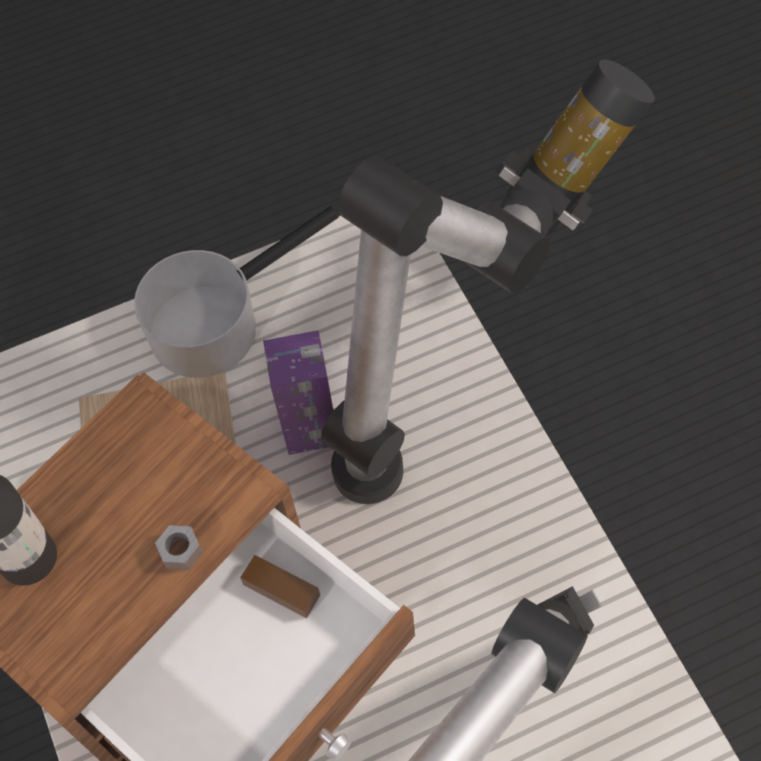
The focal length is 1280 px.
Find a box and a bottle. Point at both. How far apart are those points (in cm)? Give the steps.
Box: pixel (299, 389), depth ~ 170.2 cm
Bottle: pixel (590, 130), depth ~ 167.9 cm
Gap across the image ~ 51.1 cm
Depth gap = 170.2 - 167.9 = 2.3 cm
Total distance = sqrt(gap across the image**2 + depth gap**2) = sqrt(51.1**2 + 2.3**2) = 51.2 cm
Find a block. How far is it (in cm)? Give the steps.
Location: (280, 586)
Edge pixels: (246, 568), (314, 604)
Apparent span = sqrt((314 - 246)**2 + (604 - 568)**2) = 77 px
Real span ~ 8.3 cm
Distance = focal length * real span / apparent span = 1280 * 8.3 / 77 = 138.0 cm
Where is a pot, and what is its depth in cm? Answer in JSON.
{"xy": [207, 304], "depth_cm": 199.1}
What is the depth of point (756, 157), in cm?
313.7
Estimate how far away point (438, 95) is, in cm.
328.7
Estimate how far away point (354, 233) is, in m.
2.05
